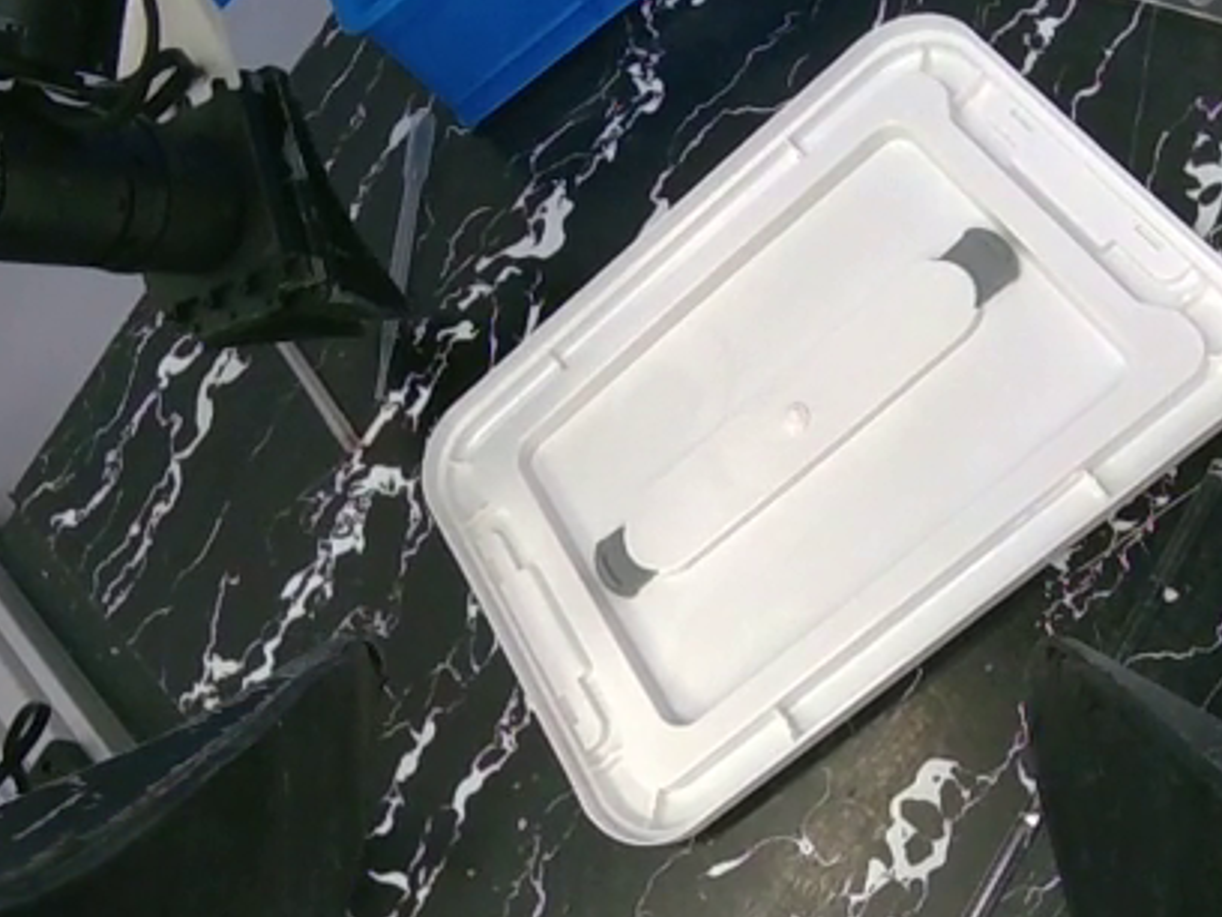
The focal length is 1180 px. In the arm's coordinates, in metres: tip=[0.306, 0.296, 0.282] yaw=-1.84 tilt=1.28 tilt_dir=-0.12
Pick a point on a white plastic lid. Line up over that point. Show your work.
White plastic lid: pixel (920, 337)
Going straight down, the gripper lands at: (1086, 857)
Offset right in the picture ≈ -0.037 m
Offset up in the picture ≈ 0.190 m
Picture right, in the arm's axes = (cos(yaw), sin(yaw)) = (cos(-1.84), sin(-1.84)) = (-0.266, -0.964)
Picture up, in the arm's axes = (-sin(yaw), cos(yaw)) = (0.964, -0.266)
Move = offset right × picture right + offset up × picture up = -0.037 × (-0.266, -0.964) + 0.190 × (0.964, -0.266) = (0.193, -0.015) m
Goal = tip + move = (0.306, 0.296) + (0.193, -0.015) = (0.499, 0.281) m
Length of the move = √(0.193² + (-0.015)²) = 0.194 m
Lined up to begin with (within 0.02 m)? 0.194 ≥ 0.02, so no
